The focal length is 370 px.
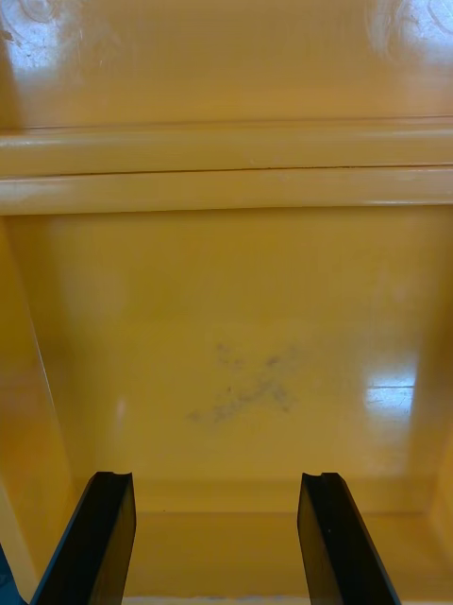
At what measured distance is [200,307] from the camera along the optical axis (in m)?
0.241

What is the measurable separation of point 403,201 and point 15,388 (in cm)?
23.8

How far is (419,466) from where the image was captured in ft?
0.972

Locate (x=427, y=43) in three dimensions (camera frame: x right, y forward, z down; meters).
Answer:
(0.104, 0.182, -0.128)

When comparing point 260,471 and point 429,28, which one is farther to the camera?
point 260,471

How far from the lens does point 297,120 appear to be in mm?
196

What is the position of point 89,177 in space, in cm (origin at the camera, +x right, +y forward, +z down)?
(-5.1, 14.8, -5.0)

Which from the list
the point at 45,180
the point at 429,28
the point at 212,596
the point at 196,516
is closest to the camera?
the point at 45,180

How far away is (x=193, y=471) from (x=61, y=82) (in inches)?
10.99

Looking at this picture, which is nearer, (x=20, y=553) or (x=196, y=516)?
(x=20, y=553)

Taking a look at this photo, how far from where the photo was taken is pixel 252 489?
1.007 feet

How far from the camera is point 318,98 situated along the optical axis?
0.192m

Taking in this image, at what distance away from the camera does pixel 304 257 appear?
0.227 m

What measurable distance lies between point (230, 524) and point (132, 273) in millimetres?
230

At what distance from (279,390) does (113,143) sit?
19.5 centimetres

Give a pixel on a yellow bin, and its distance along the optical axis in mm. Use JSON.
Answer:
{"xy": [235, 311], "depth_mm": 242}

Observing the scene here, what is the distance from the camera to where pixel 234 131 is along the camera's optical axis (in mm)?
141

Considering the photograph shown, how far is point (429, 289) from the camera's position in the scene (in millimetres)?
235
